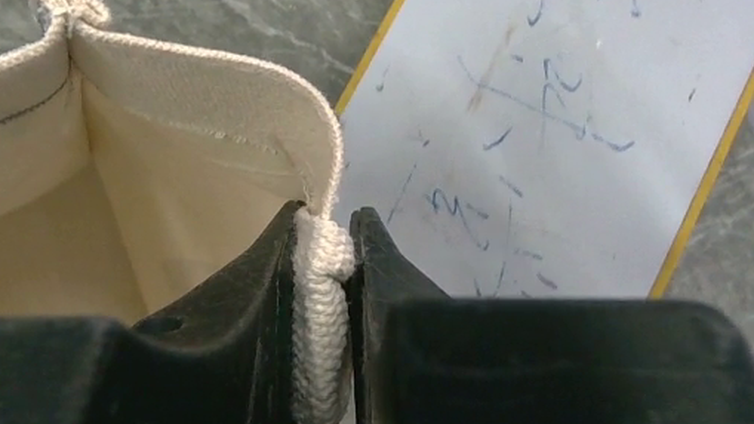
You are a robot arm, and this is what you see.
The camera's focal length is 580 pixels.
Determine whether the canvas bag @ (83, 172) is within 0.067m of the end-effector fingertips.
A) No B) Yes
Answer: A) No
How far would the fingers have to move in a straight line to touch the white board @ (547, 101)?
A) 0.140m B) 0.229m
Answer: B) 0.229m
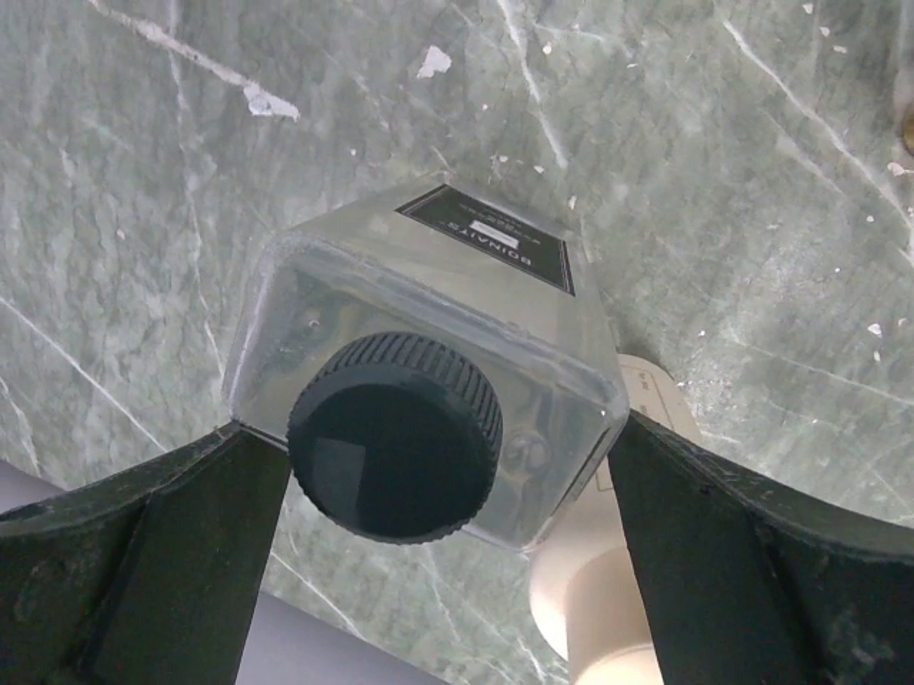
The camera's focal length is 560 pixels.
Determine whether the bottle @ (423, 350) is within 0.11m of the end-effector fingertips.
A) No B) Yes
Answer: B) Yes
